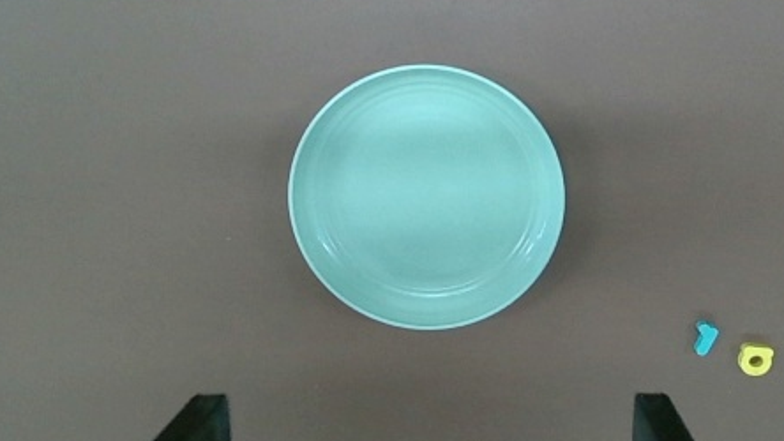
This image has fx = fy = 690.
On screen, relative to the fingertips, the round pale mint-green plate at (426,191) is higher.
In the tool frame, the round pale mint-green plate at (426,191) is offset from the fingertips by 2.8 cm to the left, 0.1 cm up and 34.8 cm forward.
